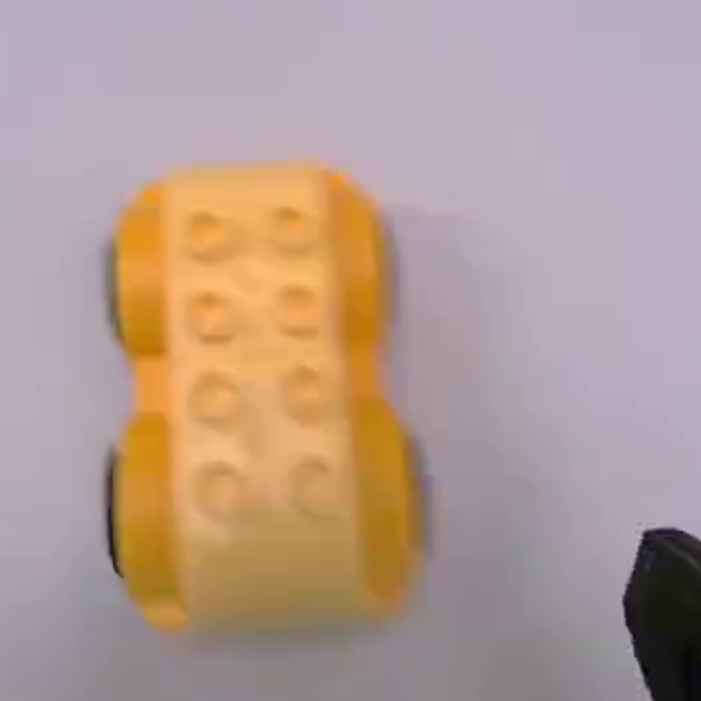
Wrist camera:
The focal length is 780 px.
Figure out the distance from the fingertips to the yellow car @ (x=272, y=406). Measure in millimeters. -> Looks like 48 mm.
